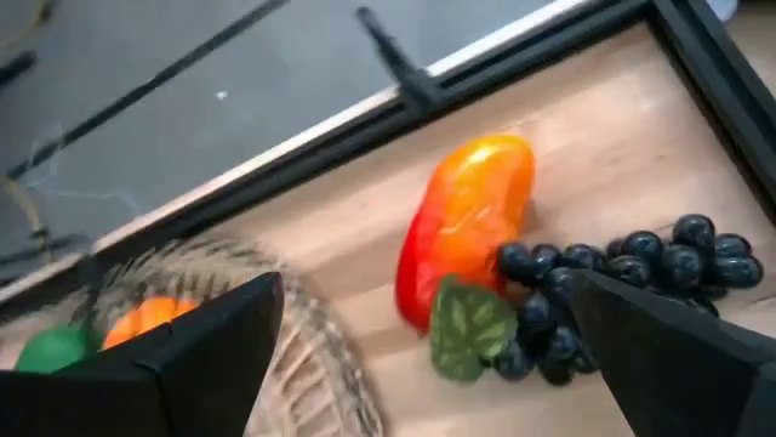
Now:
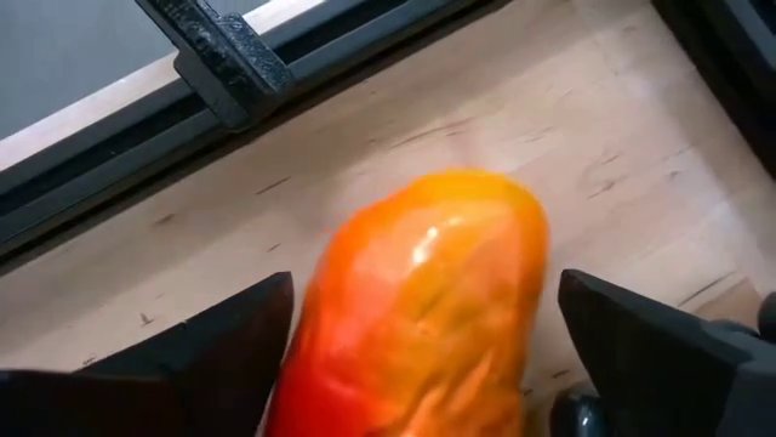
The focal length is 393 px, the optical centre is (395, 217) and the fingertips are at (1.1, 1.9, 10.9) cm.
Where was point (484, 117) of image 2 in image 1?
[544, 120]
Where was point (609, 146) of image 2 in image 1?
[620, 139]
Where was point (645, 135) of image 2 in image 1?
[646, 133]
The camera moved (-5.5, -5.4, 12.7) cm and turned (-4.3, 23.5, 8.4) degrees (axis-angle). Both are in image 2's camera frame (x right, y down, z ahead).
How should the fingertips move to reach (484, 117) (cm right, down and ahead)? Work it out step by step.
In image 1: (544, 120)
Lens distortion: small
Corrected for the turn = (544, 120) rotated by (4.3, -23.5, -8.4) degrees = (361, 86)
Parallax in x = 361 - 484 = -123 px
Pixels from centre = 361 - 395 = -34 px
Depth = (focal length * move right - pixels from centre * move ahead) / parallax = (393 * (-5.5) - (-34) * 12.7) / (-123) = (-2161.5 - (-431.8)) / (-123) = -1729.7 / (-123) = 14.1 cm
Right of the camera = (x - centre x) * depth / focal length = (484 - 395) * 14.1 / 393 = 3.2 cm
Down from the camera = (y - centre y) * depth / focal length = (117 - 217) * 14.1 / 393 = -3.6 cm
Offset = (right, down, depth) - fingertips = (3.2, -3.6, 14.1) - (1.1, 1.9, 10.9) = (2.1, -5.5, 3.2) cm
Between the fingers? no
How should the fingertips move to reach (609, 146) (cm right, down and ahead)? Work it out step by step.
In image 1: (620, 139)
Lens distortion: small
Corrected for the turn = (620, 139) rotated by (4.3, -23.5, -8.4) degrees = (427, 101)
Parallax in x = 427 - 609 = -182 px
Pixels from centre = 427 - 395 = 32 px
Depth = (focal length * move right - pixels from centre * move ahead) / parallax = (393 * (-5.5) - 32 * 12.7) / (-182) = (-2161.5 - 406.4) / (-182) = -2567.9 / (-182) = 14.1 cm
Right of the camera = (x - centre x) * depth / focal length = (609 - 395) * 14.1 / 393 = 7.7 cm
Down from the camera = (y - centre y) * depth / focal length = (146 - 217) * 14.1 / 393 = -2.5 cm
Offset = (right, down, depth) - fingertips = (7.7, -2.5, 14.1) - (1.1, 1.9, 10.9) = (6.6, -4.4, 3.2) cm
Between the fingers? no
